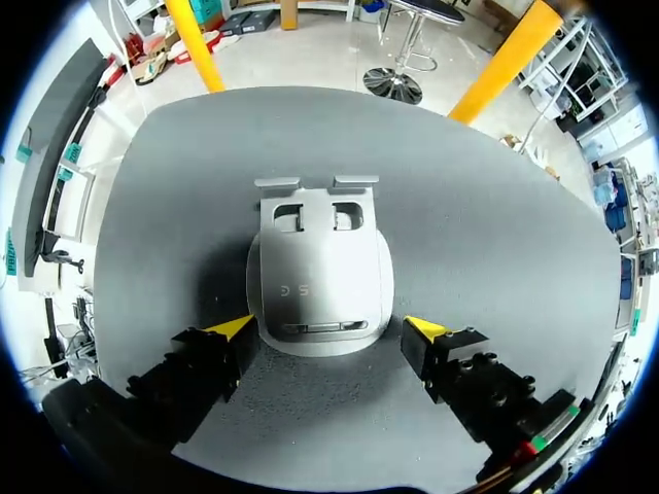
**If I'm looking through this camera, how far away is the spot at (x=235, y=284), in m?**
0.117 m

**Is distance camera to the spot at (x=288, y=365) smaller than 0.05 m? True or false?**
false

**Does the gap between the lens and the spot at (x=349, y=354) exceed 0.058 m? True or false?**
true

